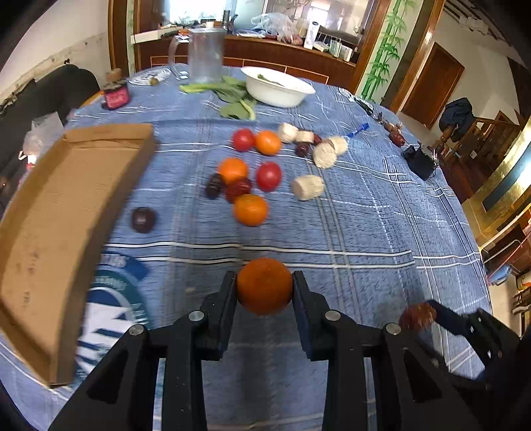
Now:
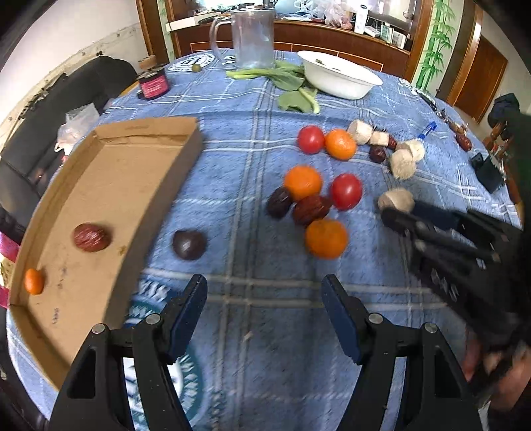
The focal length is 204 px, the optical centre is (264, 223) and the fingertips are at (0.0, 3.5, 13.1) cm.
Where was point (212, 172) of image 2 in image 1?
[162, 168]
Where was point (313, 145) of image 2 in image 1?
[244, 144]
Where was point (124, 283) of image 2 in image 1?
[89, 258]
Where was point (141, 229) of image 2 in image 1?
[104, 214]
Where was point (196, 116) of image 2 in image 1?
[152, 123]
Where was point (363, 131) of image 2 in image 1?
[289, 131]
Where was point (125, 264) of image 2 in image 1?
[90, 243]
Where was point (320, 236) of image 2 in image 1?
[244, 210]
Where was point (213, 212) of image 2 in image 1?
[163, 197]
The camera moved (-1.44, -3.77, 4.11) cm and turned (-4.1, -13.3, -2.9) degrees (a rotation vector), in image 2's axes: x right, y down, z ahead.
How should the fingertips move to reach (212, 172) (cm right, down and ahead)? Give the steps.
Same point in image 1: (162, 168)
Lens distortion: too large to triangulate
Estimated depth ≈ 19.7 cm
Right of the camera ≈ -5.3 cm
Down from the camera ≈ -5.1 cm
From the fingertips = (right, down, depth) - fingertips = (-5.3, -5.1, 19.7) - (0.0, 3.5, 13.1) = (-5.3, -8.6, 6.6) cm
Would closing now pinch that exact spot? no
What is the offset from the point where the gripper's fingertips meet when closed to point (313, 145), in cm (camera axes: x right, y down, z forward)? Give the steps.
Same point in image 1: (244, 144)
Lens distortion: small
Corrected for the turn = (244, 144) rotated by (4.1, 13.3, 2.9) degrees = (296, 126)
Parallax in y = 126 - 145 = -19 px
Pixels from centre = 126 - 223 = -97 px
Depth = (focal length × move down - pixels from centre × move ahead) / parallax = (204 × (-3.77) - (-97) × 4.11) / (-19) = (-769.08 - (-398.67)) / (-19) = -370.41 / (-19) = 19.5 cm
Right of the camera ≈ 5.0 cm
Down from the camera ≈ -8.0 cm
From the fingertips = (right, down, depth) - fingertips = (5.0, -8.0, 19.5) - (0.0, 3.5, 13.1) = (5.0, -11.5, 6.4) cm
Would closing now pinch that exact spot? no
